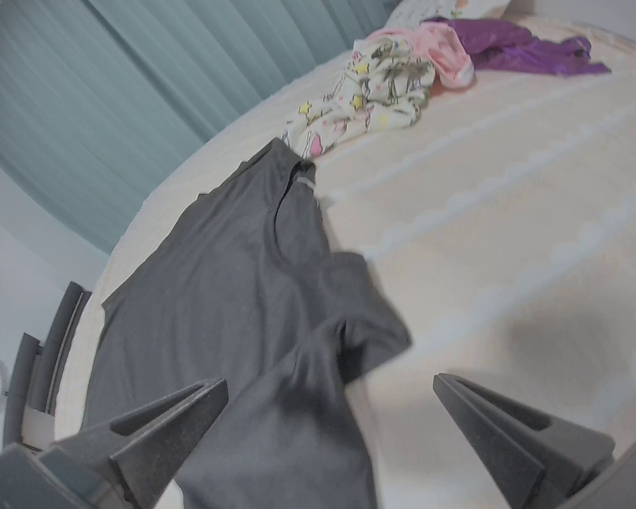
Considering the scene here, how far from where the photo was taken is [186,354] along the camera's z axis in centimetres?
20.0

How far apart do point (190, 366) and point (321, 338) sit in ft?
0.49

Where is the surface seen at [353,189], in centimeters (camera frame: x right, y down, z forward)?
(3.5, -6.3, 21.7)

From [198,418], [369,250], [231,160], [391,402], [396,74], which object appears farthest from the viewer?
[231,160]

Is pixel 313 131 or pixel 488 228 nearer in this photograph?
pixel 488 228

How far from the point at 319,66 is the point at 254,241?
3.724ft

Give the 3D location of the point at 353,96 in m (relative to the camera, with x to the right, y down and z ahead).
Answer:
(0.045, -0.210, 0.264)

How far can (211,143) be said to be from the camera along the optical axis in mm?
970

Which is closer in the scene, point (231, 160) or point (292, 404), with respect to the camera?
point (292, 404)

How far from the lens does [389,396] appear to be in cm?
10.4

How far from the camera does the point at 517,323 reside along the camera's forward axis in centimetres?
9.0

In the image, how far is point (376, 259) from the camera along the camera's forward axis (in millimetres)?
159

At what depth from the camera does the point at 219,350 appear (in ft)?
0.58

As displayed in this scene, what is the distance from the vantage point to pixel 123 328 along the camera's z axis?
0.33m

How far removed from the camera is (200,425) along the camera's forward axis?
63 mm

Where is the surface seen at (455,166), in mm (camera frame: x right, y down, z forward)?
(118, -77, 170)

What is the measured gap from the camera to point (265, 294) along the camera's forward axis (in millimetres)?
183

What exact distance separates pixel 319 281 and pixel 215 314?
0.400 ft

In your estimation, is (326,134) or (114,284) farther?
(114,284)

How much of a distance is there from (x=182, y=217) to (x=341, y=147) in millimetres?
322

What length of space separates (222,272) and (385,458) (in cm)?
22.3

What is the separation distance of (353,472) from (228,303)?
0.17 metres

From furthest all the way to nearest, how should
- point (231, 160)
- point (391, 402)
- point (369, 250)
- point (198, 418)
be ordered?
point (231, 160), point (369, 250), point (391, 402), point (198, 418)
